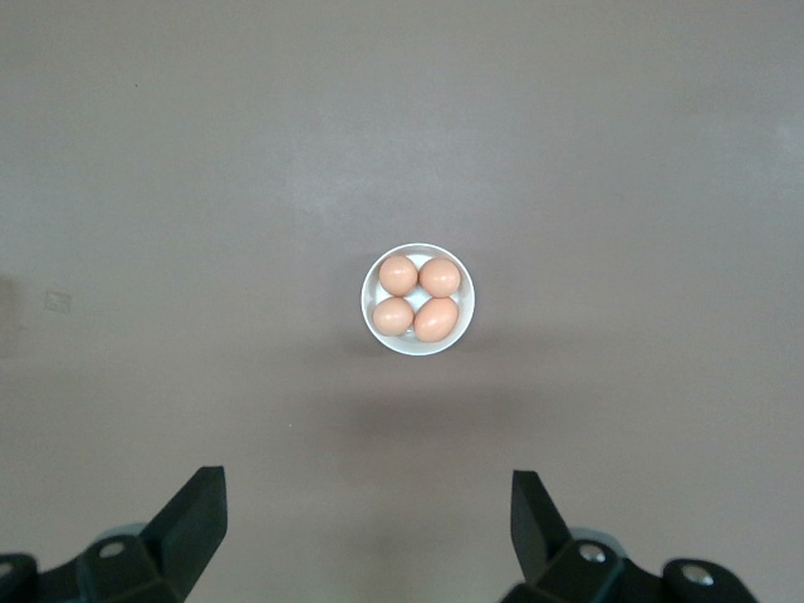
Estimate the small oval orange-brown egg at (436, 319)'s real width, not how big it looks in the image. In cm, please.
roughly 4.4 cm
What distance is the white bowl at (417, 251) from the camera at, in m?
roughly 0.536 m
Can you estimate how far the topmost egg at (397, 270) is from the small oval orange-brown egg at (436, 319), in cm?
roughly 6.6 cm
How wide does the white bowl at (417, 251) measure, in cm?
roughly 12.1 cm
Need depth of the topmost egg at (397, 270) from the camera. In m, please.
roughly 0.506 m
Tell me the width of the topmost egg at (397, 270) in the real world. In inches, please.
roughly 1.6 in
